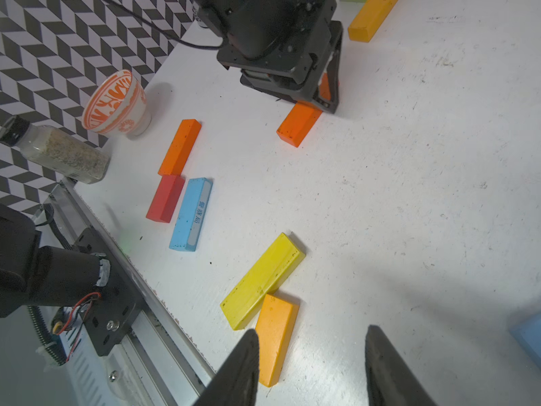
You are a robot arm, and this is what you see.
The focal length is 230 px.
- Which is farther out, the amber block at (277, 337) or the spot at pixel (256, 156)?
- The spot at pixel (256, 156)
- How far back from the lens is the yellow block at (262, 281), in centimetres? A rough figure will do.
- 20cm
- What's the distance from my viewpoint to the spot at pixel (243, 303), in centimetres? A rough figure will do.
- 21cm
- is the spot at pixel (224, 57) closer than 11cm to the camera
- No
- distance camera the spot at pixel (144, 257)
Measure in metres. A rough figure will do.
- 0.30m
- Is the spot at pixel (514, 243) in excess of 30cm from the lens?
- No
